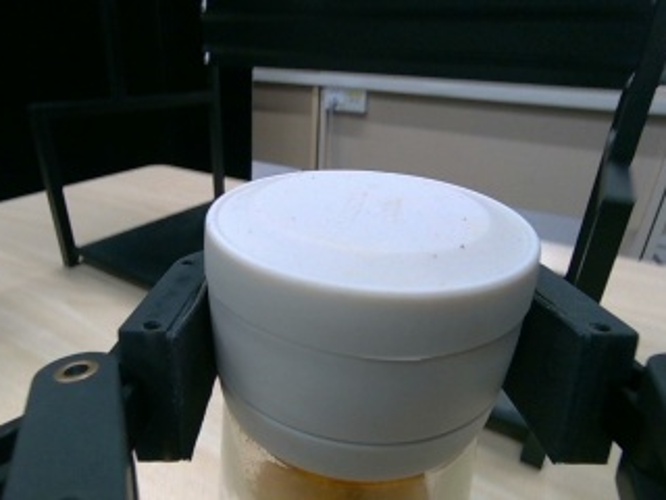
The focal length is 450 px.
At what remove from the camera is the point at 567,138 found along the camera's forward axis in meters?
1.45

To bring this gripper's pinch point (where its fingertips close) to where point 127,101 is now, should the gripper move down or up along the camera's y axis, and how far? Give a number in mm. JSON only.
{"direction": "up", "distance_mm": 133}

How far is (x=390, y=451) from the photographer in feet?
0.23

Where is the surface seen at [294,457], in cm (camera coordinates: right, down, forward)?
(-0.6, 3.4, 7.5)

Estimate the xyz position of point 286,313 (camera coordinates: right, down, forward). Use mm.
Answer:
(-7, 9, 64)

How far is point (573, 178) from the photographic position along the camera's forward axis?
148.2 centimetres

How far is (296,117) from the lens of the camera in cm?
183.9

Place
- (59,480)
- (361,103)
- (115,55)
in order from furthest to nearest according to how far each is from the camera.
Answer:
(361,103) > (115,55) > (59,480)

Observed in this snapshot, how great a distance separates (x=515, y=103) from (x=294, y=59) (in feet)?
4.17

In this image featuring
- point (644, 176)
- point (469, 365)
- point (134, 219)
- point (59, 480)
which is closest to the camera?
point (59, 480)

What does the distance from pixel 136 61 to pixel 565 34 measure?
57.84 inches

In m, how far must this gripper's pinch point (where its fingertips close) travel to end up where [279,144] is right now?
1.88

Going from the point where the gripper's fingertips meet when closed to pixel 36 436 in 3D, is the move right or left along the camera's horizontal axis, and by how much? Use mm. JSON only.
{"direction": "left", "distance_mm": 40}

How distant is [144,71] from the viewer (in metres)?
1.46

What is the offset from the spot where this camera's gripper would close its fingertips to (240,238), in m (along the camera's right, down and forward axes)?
(-0.018, -0.008, -0.043)

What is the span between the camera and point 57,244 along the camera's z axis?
0.44m

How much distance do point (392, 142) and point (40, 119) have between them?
1467 mm

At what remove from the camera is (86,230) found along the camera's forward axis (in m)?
0.47

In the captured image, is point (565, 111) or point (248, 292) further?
point (565, 111)

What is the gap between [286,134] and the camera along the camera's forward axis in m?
1.89

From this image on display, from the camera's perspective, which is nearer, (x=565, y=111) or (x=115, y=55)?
(x=115, y=55)

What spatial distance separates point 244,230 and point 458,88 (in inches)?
61.90

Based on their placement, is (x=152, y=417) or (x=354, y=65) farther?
(x=354, y=65)

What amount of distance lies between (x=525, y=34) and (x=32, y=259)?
1.465ft

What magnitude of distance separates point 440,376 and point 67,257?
1.348 ft

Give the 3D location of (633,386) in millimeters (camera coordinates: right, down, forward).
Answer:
(47, 21, 73)

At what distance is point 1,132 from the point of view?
1148mm
